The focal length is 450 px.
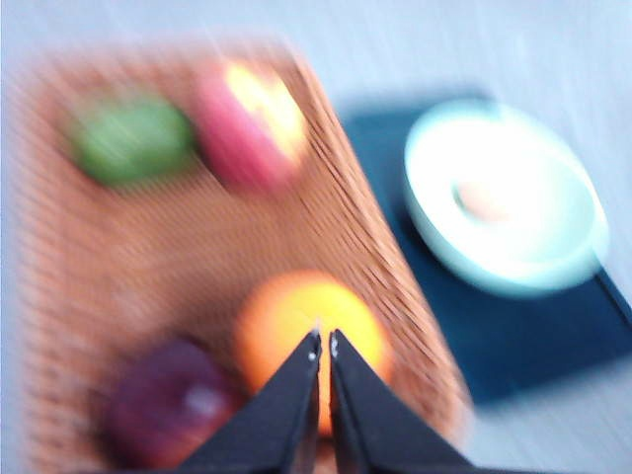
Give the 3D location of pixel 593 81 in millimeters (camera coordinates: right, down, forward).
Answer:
(307, -179, 522)

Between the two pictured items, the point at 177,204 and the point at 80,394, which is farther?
the point at 177,204

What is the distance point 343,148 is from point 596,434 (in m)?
0.25

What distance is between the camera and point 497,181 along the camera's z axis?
0.38 metres

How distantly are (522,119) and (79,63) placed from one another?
15.81 inches

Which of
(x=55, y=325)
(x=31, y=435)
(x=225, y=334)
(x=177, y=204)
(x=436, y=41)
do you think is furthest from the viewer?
(x=436, y=41)

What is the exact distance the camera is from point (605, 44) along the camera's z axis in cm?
57.2

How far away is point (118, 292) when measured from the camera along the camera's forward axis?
27.9 centimetres

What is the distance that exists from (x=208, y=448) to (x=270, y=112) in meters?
0.25

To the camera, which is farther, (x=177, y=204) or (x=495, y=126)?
(x=495, y=126)

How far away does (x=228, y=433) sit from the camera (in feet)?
0.26

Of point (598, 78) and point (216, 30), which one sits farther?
point (598, 78)

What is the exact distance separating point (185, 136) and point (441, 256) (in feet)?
0.65

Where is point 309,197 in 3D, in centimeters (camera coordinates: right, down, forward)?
(-1.4, -2.9, 33.5)

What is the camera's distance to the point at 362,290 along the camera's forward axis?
28.5 centimetres

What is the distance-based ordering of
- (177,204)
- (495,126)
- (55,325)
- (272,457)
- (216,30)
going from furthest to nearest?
1. (216,30)
2. (495,126)
3. (177,204)
4. (55,325)
5. (272,457)

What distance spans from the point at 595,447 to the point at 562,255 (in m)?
0.13

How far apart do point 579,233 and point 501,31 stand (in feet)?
1.09

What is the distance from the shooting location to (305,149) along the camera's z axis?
330mm

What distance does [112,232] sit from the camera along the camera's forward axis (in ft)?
0.98

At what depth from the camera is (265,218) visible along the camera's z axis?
332 millimetres

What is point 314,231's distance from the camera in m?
0.33

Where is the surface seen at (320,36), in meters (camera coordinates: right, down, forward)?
(-0.009, -0.215, 0.483)
